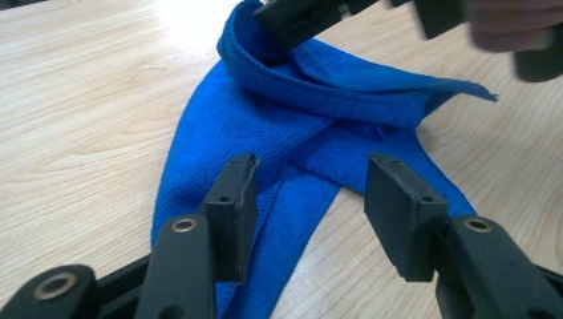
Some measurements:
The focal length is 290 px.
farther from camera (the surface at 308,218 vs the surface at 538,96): The surface at 538,96
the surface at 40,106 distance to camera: 21 cm
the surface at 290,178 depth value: 18 cm
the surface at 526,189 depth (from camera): 18 cm
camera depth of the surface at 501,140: 21 cm
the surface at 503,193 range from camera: 18 cm
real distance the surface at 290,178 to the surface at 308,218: 3 cm
